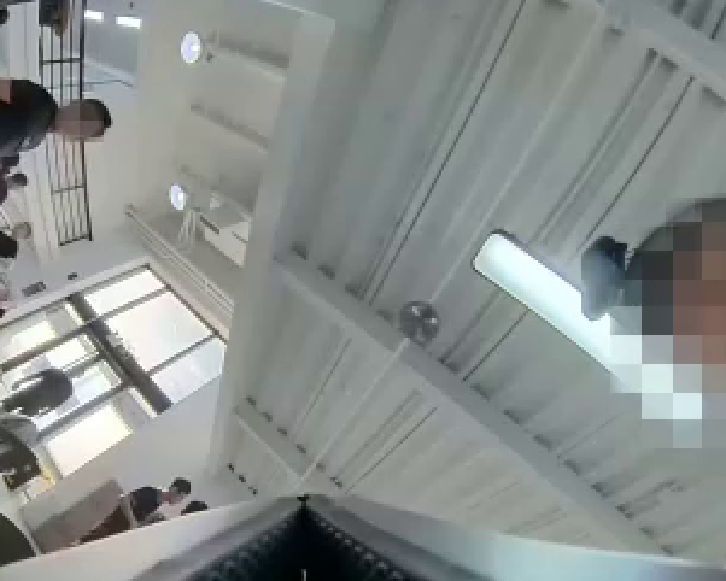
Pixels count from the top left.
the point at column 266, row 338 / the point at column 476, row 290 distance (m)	1.7
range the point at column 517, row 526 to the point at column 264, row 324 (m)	2.4
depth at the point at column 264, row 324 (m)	2.7
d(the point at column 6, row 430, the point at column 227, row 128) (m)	6.6
